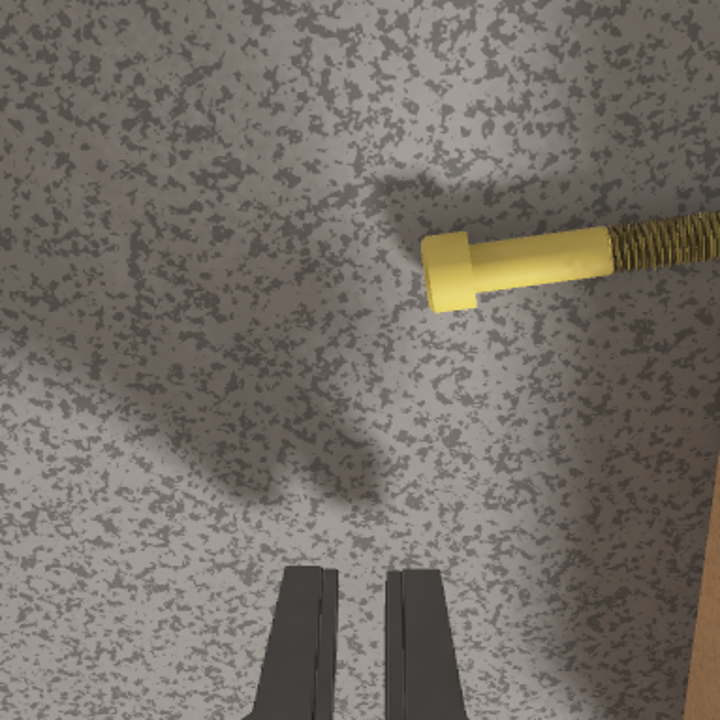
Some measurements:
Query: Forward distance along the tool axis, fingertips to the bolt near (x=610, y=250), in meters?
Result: about 0.005m
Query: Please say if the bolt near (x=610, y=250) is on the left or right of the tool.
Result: right
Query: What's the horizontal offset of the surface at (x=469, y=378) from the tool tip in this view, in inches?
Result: right by 0.6in
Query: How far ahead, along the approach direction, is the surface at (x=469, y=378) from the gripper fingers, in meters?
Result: about 0.012m
